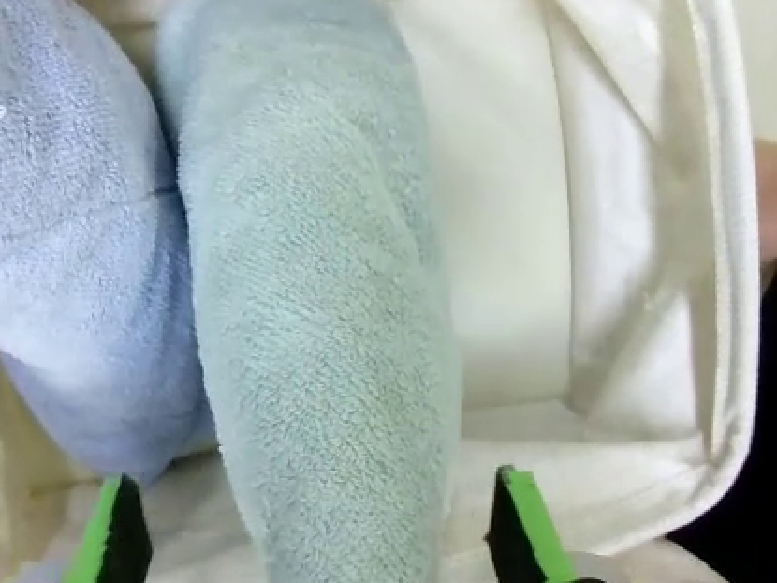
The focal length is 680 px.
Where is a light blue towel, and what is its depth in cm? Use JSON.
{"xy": [293, 107], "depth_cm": 17.7}
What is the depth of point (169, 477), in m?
0.276
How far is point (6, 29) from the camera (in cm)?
13.3
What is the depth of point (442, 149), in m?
0.275
